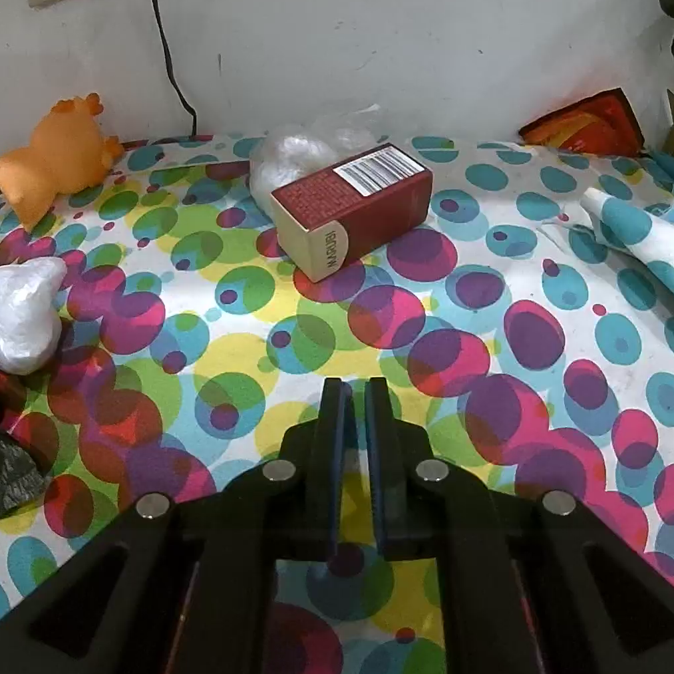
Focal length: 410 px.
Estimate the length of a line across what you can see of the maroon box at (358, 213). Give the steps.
Actual size ≈ 3.8 cm
Edges: (332, 166), (377, 247)
Size in pixels = √((377 - 332)² + (247 - 166)²) = 93 px
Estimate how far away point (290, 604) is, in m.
0.087
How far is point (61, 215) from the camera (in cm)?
19.3
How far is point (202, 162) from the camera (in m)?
0.216
